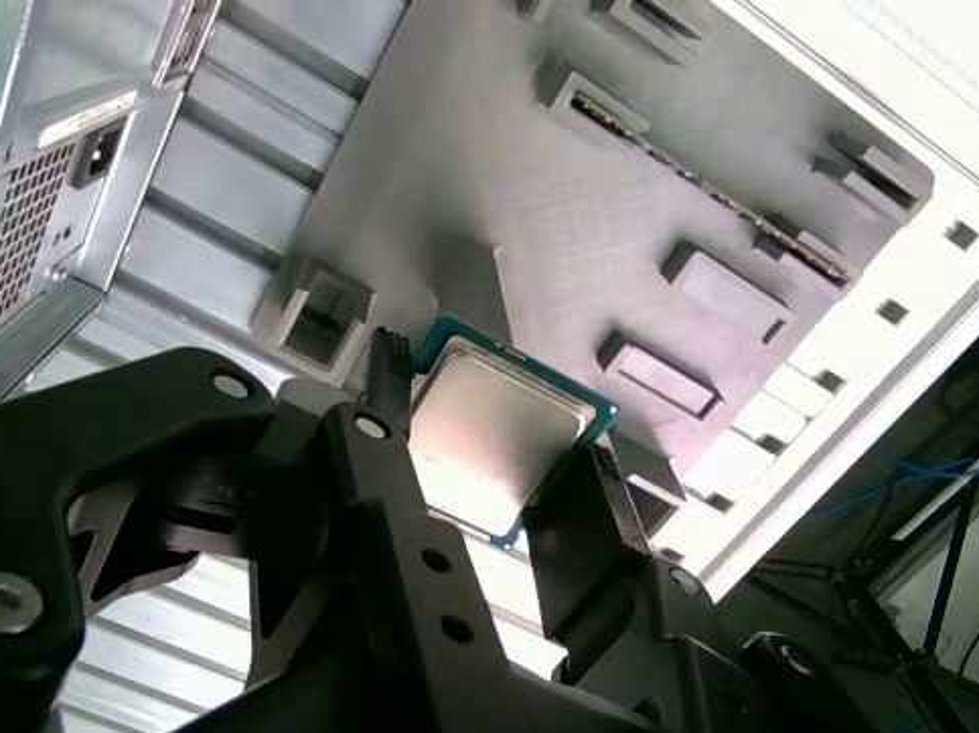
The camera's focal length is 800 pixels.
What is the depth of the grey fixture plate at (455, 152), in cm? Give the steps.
Physical span ≈ 21.6 cm
Edge pixels: (373, 82), (826, 309)
Apparent span = √((826 - 373)² + (309 - 82)²) = 507 px
Distance from the camera = focal length · physical span / apparent span = 800 · 21.6 / 507 = 34.1 cm
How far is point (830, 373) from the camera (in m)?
0.38
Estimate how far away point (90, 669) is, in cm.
47.7
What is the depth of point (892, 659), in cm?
118.5
